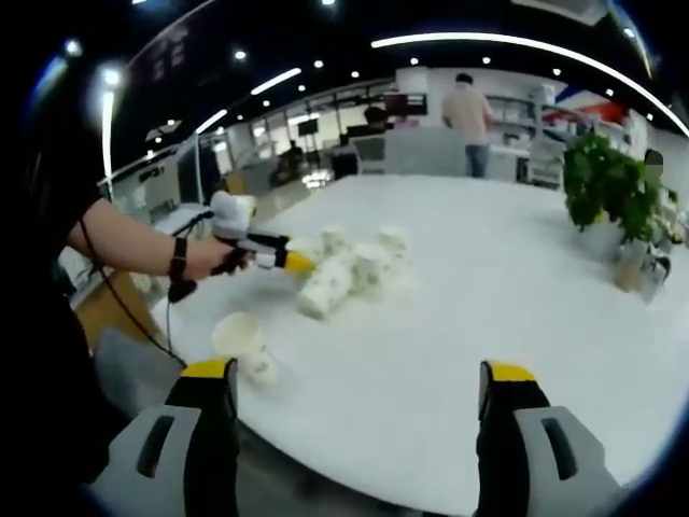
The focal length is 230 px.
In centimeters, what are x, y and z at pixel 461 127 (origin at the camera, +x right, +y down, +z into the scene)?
(107.4, -137.4, 186.4)

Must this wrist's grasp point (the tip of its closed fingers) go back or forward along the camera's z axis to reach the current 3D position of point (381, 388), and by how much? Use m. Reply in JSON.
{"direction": "forward", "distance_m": 0.110}

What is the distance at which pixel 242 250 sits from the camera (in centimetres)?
33.0

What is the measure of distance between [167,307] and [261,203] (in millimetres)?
4208

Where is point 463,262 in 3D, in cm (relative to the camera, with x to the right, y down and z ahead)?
(21.4, 0.1, 42.1)

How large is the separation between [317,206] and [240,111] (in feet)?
19.338

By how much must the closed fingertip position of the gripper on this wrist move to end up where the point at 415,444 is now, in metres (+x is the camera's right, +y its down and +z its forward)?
(0.048, 0.130, 0.044)

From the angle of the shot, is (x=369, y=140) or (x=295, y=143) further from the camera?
(x=295, y=143)

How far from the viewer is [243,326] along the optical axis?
0.241 meters

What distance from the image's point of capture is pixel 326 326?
33.6 centimetres

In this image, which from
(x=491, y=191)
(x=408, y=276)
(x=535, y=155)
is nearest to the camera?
(x=408, y=276)

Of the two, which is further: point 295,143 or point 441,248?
point 295,143

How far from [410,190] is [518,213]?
440 mm

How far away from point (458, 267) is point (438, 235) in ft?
0.459

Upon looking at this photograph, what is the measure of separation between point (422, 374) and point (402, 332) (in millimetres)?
74

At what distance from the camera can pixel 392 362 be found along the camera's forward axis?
267 millimetres

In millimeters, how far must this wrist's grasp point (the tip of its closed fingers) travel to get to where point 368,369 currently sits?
157

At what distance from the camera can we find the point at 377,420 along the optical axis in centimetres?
20.3

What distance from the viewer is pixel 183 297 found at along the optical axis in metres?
0.454

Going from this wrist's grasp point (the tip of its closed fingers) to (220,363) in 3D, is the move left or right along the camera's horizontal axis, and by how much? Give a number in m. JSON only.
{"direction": "left", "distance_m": 0.078}

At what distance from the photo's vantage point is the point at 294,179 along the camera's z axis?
482.1 cm

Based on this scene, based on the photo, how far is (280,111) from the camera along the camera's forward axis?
464.7 cm

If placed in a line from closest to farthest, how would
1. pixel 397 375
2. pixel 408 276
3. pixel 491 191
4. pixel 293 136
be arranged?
pixel 397 375, pixel 408 276, pixel 491 191, pixel 293 136

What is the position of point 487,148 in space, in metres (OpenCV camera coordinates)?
(1.376, -1.197, 1.899)

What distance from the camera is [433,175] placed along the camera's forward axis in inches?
42.66

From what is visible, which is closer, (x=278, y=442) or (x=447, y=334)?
(x=278, y=442)

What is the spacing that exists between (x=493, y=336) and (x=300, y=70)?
493.3 centimetres
